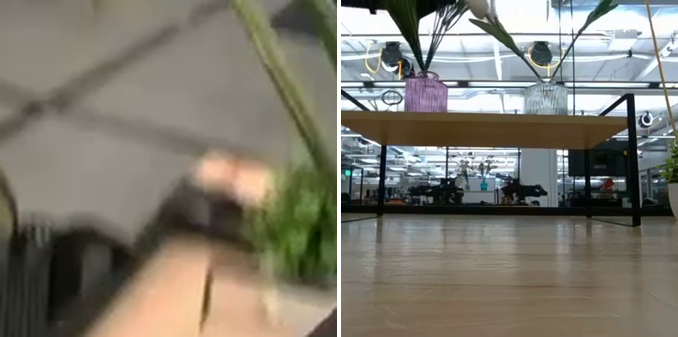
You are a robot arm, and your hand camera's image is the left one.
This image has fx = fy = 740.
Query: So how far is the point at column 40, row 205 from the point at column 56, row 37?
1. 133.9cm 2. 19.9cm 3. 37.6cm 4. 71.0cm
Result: 1.
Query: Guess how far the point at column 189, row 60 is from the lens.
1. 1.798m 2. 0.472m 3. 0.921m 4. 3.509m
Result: 4.
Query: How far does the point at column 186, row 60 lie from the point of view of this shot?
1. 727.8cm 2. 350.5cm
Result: 2.
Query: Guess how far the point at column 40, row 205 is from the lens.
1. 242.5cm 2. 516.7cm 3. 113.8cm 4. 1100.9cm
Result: 1.
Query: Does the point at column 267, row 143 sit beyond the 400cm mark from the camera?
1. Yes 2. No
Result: 2.
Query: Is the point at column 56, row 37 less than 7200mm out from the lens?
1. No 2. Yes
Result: 2.
